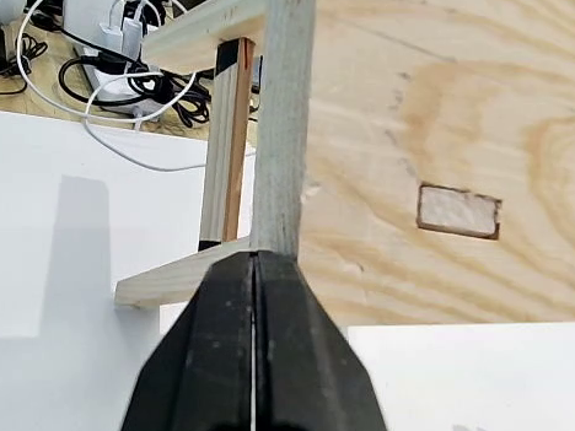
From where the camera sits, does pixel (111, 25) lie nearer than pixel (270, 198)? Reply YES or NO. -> NO
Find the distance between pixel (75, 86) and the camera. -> 50.1 cm
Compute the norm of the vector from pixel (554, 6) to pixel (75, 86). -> 53.3 cm
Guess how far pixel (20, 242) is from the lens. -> 27.8 cm
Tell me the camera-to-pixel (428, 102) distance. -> 11.4 cm
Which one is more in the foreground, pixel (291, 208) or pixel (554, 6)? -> pixel (291, 208)
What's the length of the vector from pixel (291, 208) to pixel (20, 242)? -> 27.9 cm
